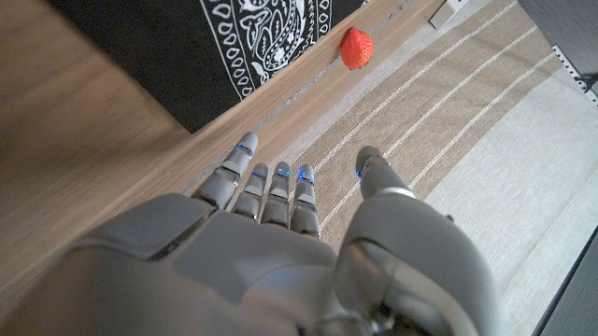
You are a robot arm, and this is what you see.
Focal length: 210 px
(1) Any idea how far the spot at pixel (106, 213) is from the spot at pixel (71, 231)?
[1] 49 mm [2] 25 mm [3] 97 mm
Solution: 2
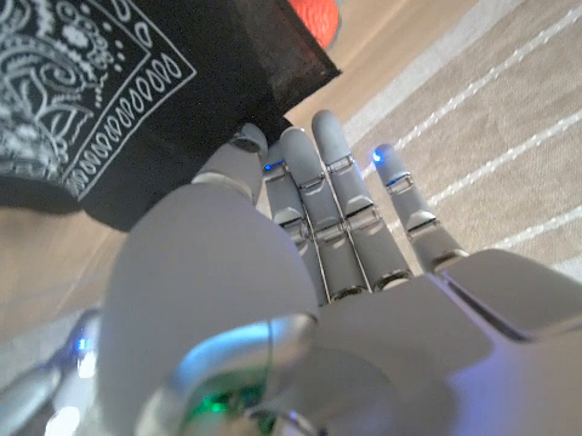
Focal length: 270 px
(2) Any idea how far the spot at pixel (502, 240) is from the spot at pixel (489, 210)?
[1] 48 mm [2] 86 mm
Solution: 1
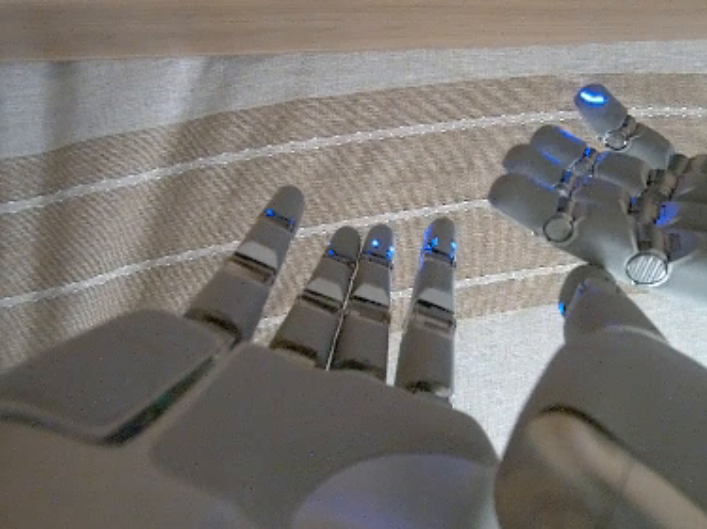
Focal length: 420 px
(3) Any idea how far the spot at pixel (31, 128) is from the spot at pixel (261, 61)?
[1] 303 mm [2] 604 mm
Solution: 1
